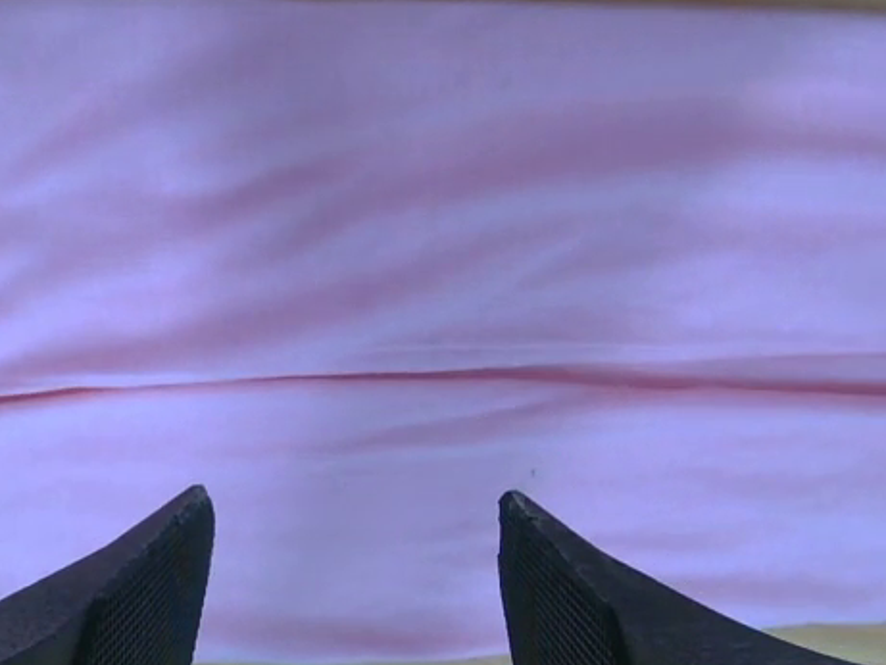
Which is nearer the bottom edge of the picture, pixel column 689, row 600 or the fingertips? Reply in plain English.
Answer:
Pixel column 689, row 600 is nearer the bottom of the picture than the fingertips.
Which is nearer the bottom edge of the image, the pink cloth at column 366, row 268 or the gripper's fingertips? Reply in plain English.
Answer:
The gripper's fingertips are closer to the bottom edge than the pink cloth at column 366, row 268.
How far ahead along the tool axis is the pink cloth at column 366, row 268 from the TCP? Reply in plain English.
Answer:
It's 7.8 centimeters.
